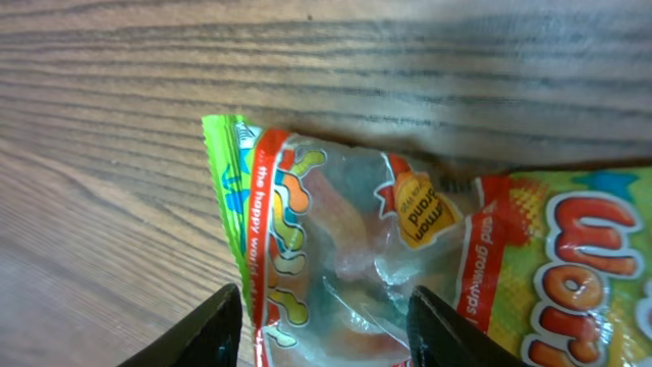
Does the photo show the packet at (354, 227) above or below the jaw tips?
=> In the photo, the packet at (354, 227) is above the jaw tips.
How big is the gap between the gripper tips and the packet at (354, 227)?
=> The fingertips are 24 millimetres from the packet at (354, 227).
